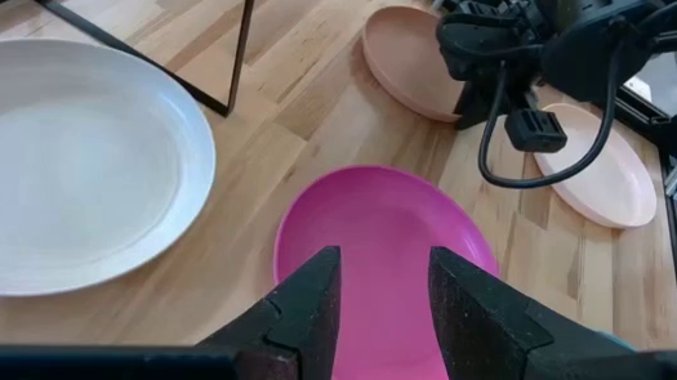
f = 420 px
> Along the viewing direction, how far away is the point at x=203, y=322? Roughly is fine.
28 centimeters
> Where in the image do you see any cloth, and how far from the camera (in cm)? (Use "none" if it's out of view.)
none
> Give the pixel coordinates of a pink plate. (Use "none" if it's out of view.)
x=382, y=254
